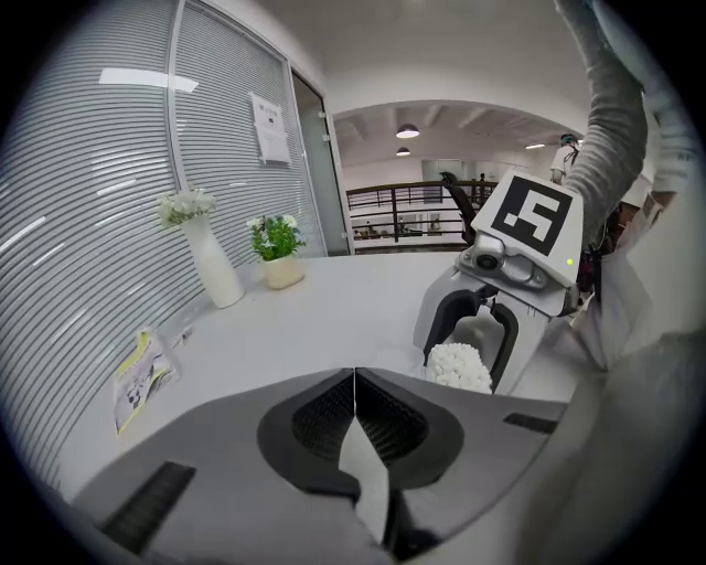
Question: Tell me if the spot at pixel (400, 237) is beyond 470 centimetres from the camera. (yes/no)
Answer: no

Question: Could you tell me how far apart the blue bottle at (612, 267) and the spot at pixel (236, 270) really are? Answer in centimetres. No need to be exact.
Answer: I can't find the blue bottle in this picture.

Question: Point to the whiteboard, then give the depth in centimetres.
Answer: I can't answer that: there isn't a whiteboard in the photo.

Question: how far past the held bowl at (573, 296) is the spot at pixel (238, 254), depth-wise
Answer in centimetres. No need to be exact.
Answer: I can't see the held bowl here.

